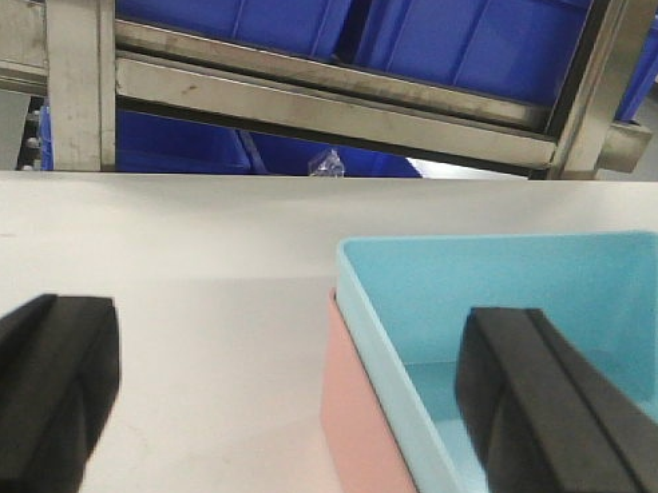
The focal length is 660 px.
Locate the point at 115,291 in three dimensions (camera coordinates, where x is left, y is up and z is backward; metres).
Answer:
(0.172, -0.037, -0.529)

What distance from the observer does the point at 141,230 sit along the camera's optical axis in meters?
0.611

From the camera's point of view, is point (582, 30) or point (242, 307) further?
point (582, 30)

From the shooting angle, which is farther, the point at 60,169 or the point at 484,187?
the point at 484,187

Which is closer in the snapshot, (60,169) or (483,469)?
(483,469)

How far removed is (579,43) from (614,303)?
413mm

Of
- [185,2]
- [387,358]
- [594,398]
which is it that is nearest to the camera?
[594,398]

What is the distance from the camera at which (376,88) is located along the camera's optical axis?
30.90 inches

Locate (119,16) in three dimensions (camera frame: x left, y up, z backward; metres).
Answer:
(0.211, 0.232, -0.644)

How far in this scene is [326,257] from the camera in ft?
2.118

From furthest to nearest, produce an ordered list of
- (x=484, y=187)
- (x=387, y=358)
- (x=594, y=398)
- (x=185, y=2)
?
(x=484, y=187) > (x=185, y=2) > (x=387, y=358) > (x=594, y=398)

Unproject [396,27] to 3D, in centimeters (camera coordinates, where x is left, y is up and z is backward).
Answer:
(-8.0, 26.2, -78.3)

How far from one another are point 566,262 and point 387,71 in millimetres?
398

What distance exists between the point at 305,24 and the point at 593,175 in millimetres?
443

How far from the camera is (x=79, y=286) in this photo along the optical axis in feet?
1.715

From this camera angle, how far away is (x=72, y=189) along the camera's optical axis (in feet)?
2.119

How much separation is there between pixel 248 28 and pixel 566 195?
46.2cm

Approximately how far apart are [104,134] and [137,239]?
0.129 m

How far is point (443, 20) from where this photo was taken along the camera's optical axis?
2.584 ft

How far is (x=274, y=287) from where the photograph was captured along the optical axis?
582mm

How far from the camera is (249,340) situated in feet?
1.705

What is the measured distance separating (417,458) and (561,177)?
0.674m

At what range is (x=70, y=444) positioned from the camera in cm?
9.2
